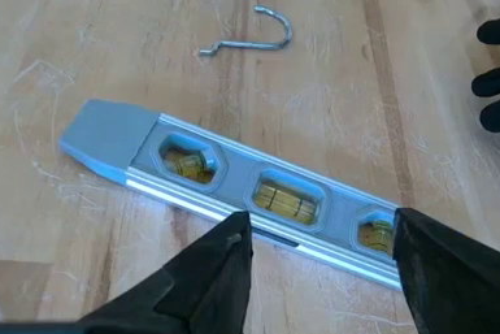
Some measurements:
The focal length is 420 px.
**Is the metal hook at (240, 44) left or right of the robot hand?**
left

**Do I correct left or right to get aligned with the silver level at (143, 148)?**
left

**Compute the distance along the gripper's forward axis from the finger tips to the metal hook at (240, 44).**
19.4cm

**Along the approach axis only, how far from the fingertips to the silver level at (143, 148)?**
9.8cm

